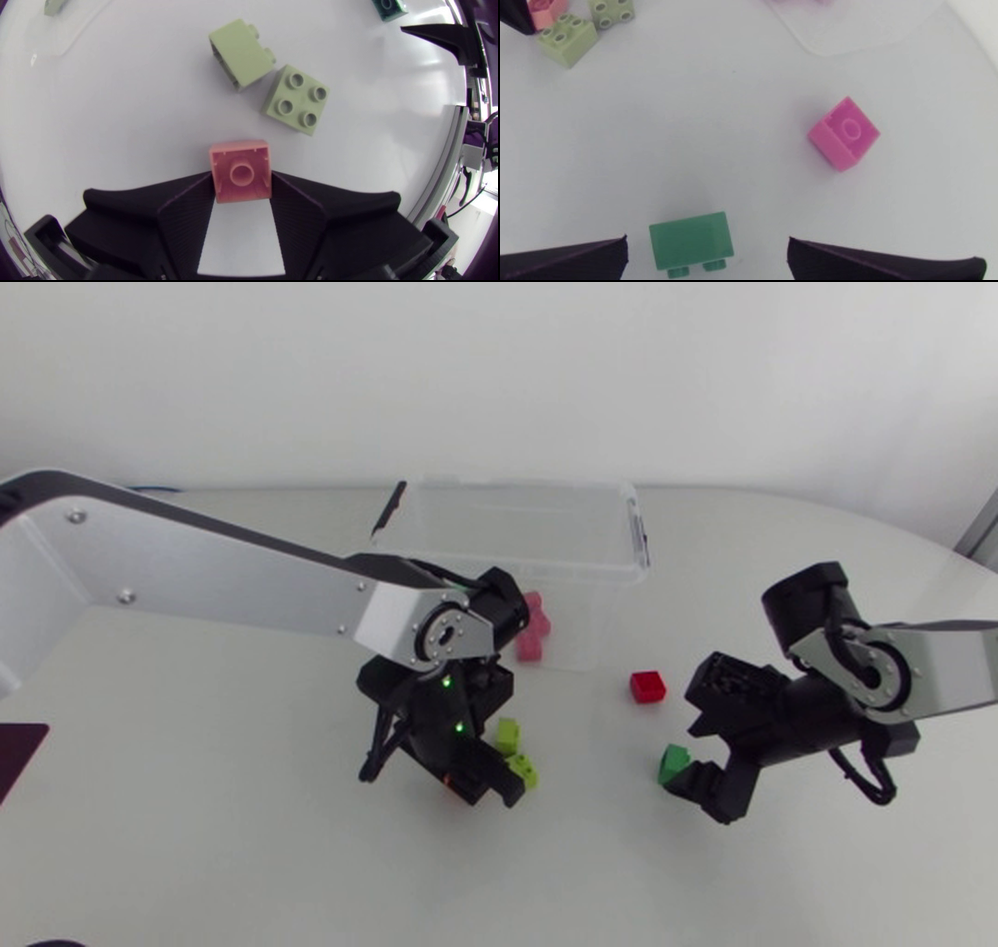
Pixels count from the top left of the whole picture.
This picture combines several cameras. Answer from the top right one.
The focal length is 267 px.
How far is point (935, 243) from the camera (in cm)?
14.5
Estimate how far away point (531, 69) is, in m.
0.153
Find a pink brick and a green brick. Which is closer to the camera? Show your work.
Pink brick: at (843, 134), depth ≈ 13.6 cm
Green brick: at (692, 241), depth ≈ 10.3 cm
Compare the depths: 10.3 < 13.6
Closer to the camera: green brick
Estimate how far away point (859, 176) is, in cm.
15.2
